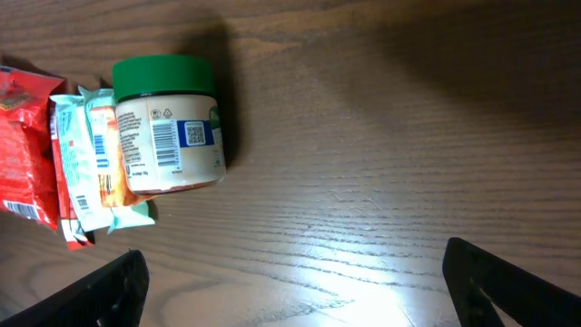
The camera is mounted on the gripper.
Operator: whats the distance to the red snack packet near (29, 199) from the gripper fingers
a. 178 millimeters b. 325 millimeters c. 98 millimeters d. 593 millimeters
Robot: b.
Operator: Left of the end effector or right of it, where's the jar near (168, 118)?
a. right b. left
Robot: b.
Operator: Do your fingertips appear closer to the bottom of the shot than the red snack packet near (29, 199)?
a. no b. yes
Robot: b.
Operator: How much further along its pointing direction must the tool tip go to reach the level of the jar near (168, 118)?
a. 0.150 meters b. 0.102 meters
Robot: b.
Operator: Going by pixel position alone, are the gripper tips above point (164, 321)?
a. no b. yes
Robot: b.
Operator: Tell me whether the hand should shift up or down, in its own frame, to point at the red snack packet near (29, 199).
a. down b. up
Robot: a.
